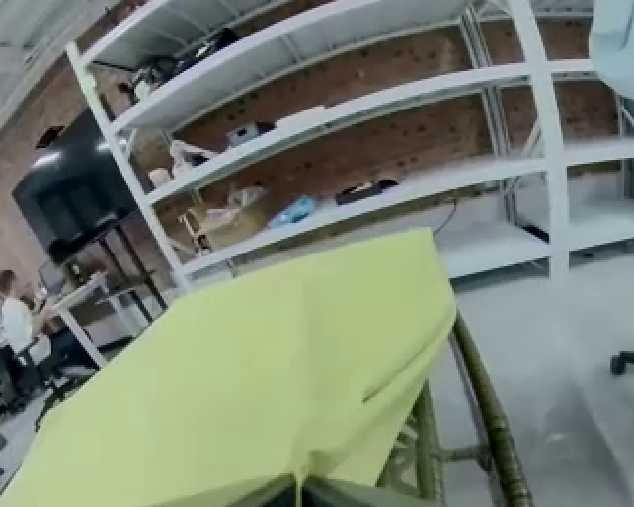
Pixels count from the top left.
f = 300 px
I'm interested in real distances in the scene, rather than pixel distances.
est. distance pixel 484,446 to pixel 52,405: 2.95 meters.
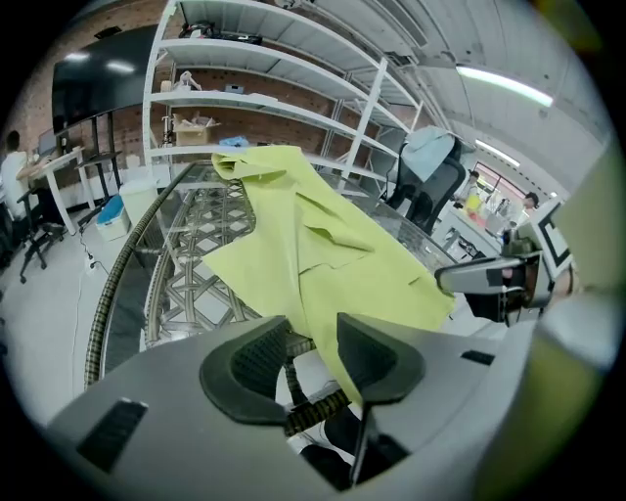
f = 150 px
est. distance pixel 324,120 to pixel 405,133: 1.58 meters.
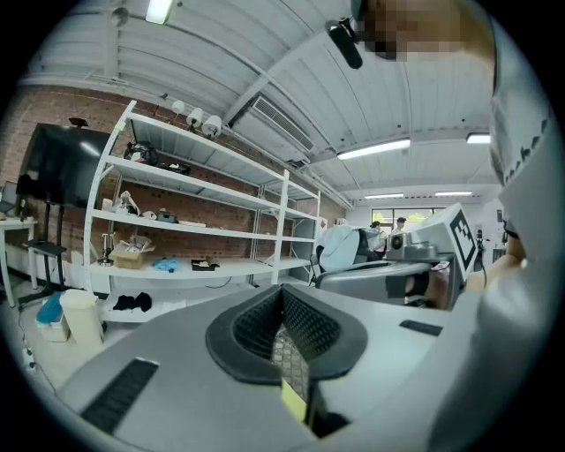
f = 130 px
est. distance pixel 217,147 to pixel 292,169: 1.90 meters.
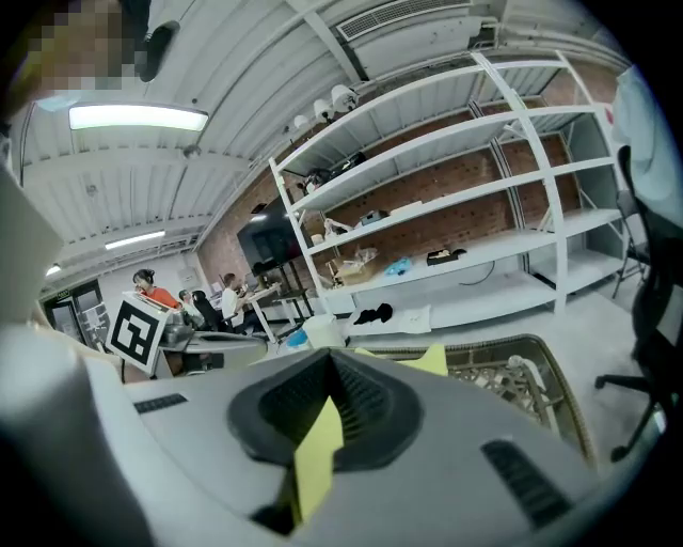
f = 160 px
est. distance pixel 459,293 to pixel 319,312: 1.84 meters.
